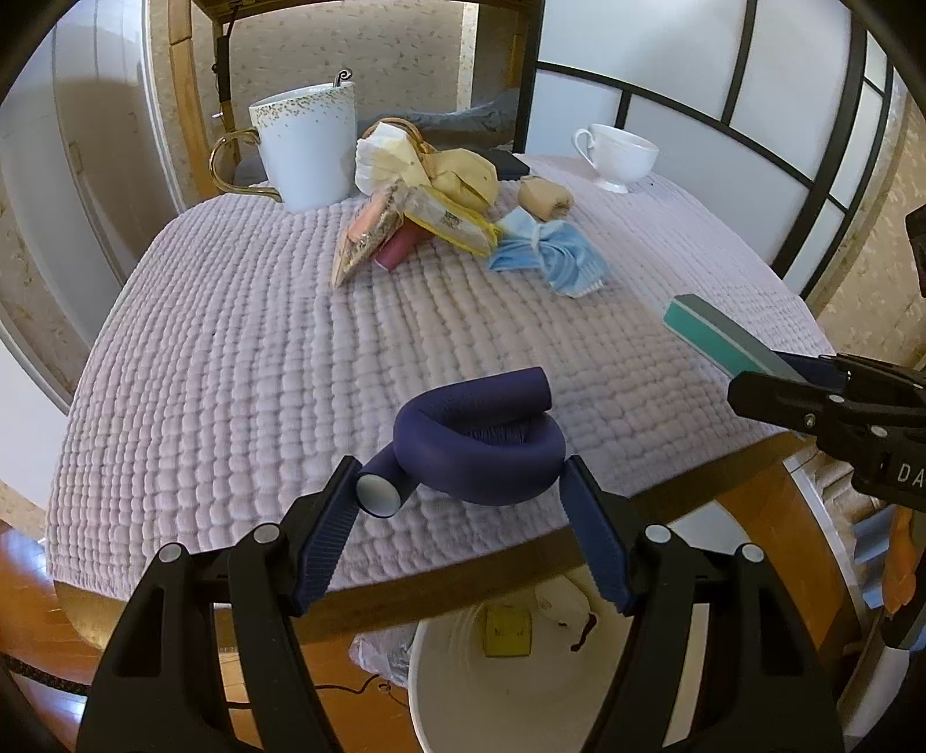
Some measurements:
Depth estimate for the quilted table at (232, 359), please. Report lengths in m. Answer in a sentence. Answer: The quilted table at (232, 359) sits 0.175 m from the camera.
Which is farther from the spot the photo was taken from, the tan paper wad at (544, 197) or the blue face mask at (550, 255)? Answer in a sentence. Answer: From the camera's viewpoint, the farther of the tan paper wad at (544, 197) and the blue face mask at (550, 255) is the tan paper wad.
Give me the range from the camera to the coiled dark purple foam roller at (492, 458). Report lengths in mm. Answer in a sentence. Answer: Relative to the camera, the coiled dark purple foam roller at (492, 458) sits at a depth of 99 mm.
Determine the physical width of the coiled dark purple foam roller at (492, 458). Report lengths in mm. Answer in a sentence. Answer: Edge to edge, the coiled dark purple foam roller at (492, 458) spans 35 mm.
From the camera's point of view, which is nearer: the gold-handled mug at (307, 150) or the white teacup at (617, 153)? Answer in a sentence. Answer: The nearer to the camera, of the gold-handled mug at (307, 150) and the white teacup at (617, 153), is the gold-handled mug.
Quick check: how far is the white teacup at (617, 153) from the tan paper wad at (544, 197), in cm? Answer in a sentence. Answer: In the real scene, the white teacup at (617, 153) and the tan paper wad at (544, 197) are separated by 14.3 cm, point to point.
